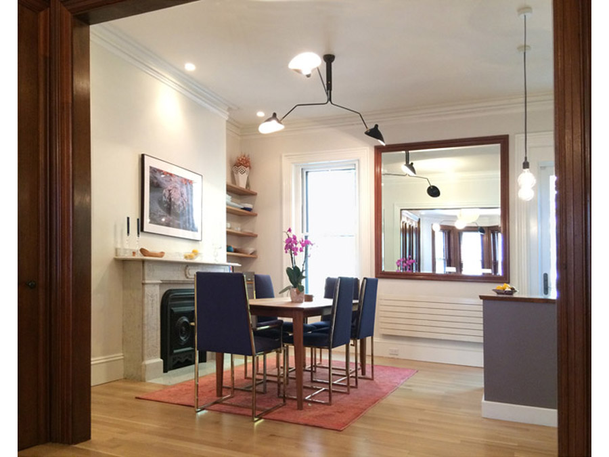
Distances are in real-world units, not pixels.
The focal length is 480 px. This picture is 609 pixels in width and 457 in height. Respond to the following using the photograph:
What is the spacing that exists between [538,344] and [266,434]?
1871 millimetres

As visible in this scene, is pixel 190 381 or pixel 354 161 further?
pixel 354 161

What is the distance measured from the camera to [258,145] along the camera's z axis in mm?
6730

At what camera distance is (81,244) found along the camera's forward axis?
2725mm

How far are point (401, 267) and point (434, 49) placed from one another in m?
2.60

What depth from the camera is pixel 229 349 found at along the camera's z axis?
3.26 m

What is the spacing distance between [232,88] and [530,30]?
3037 millimetres

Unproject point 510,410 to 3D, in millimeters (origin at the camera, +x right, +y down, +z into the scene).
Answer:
(1388, 1226, 3217)

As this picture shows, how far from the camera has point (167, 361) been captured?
175 inches

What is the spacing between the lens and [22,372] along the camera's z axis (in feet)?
8.18

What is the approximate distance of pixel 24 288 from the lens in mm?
2535

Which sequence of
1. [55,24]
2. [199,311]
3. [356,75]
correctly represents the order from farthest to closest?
[356,75]
[199,311]
[55,24]

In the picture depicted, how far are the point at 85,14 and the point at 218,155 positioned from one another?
3185 mm

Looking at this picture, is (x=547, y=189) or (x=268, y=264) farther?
(x=268, y=264)

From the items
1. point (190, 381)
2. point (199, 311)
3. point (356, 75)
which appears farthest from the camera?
point (356, 75)

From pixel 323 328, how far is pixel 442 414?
160cm

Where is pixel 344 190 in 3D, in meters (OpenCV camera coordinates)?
(0.53, -0.51, 6.45)

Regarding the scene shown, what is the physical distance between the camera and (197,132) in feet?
17.9

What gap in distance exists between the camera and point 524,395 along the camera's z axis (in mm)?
3201

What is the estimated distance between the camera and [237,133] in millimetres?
6738

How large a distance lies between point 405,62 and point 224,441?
3.69m

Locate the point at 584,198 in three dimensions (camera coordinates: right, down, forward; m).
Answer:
(0.93, -0.10, 1.59)

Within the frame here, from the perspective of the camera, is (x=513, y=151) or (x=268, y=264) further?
(x=268, y=264)
